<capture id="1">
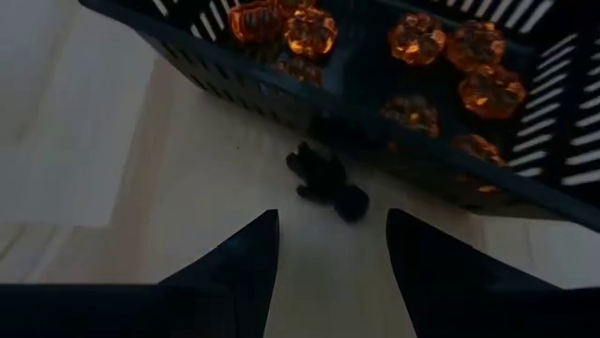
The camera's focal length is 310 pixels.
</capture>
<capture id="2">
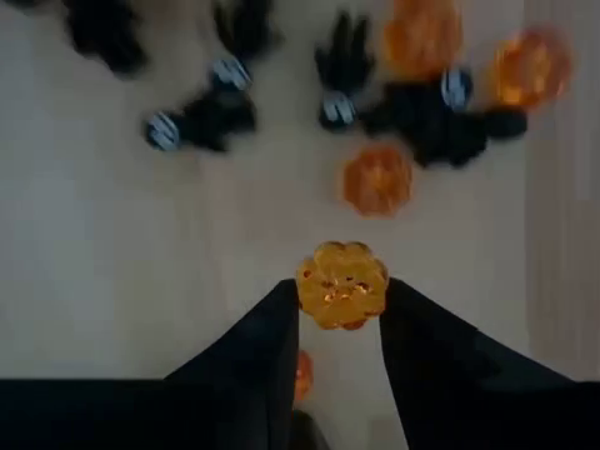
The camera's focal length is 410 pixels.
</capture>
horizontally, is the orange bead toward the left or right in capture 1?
right
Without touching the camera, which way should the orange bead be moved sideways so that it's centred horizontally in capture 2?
left
